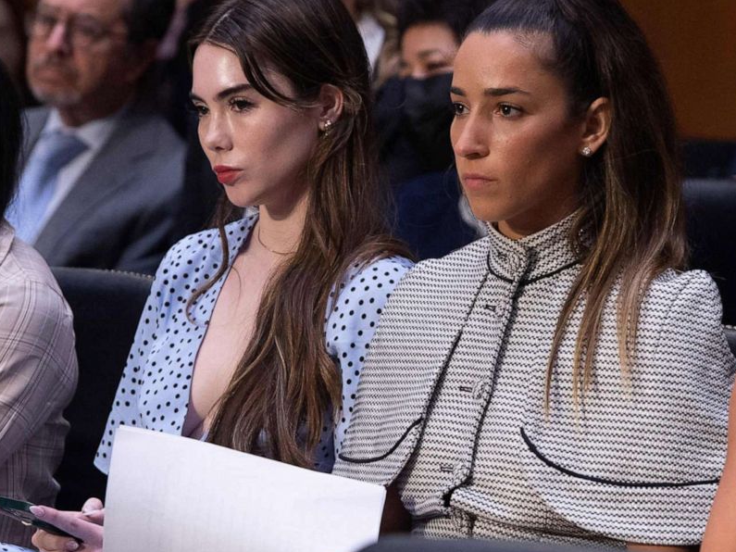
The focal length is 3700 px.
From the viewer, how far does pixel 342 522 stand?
4.13 metres

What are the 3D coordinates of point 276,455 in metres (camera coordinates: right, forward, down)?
(-0.12, 4.80, 0.23)

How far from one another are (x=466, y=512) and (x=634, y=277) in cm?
35

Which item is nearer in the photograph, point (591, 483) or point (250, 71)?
point (591, 483)

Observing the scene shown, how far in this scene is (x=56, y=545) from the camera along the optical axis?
4795 mm

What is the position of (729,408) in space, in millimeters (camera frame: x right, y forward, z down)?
(406, 4145, 149)

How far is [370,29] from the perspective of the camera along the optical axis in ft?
26.3

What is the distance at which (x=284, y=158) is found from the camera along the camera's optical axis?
5.09 metres

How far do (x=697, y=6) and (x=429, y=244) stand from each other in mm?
3046

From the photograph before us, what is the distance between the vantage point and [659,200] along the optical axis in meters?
4.49

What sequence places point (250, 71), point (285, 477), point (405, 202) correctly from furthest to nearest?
point (405, 202), point (250, 71), point (285, 477)

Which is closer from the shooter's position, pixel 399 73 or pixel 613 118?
pixel 613 118

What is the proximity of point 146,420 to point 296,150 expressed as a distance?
42cm

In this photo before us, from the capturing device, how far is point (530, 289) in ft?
14.9

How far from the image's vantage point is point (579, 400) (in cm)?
429

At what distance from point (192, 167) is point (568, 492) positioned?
3158mm

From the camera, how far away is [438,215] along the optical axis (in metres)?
6.53

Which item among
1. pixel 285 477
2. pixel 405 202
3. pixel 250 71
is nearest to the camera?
pixel 285 477

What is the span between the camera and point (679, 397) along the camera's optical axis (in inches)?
165

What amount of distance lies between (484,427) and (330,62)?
886 millimetres

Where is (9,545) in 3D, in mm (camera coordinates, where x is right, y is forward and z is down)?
(-450, 4652, 338)

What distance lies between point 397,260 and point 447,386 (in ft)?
1.79

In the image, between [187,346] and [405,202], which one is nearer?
[187,346]
